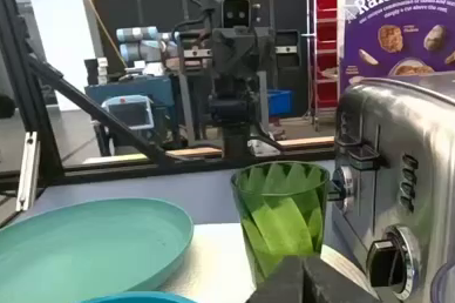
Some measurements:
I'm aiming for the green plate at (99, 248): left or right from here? To center on the green plate at (99, 248), the arm must translate left.
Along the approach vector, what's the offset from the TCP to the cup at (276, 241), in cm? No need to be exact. The approach depth from the fingertips to the cup at (276, 241) is about 20 centimetres.
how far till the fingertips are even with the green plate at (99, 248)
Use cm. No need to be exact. The axial distance from the jaws to the green plate at (99, 248) is 32 centimetres.
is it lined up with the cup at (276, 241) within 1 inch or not no
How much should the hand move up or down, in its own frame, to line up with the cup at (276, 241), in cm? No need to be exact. The up/down move of the end effector in its own frame that lines it up with the cup at (276, 241) is 9 centimetres down.
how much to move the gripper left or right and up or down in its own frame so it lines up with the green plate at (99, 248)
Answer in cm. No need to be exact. To center the green plate at (99, 248) on the tool axis, the gripper moves 21 centimetres to the left and 16 centimetres down.
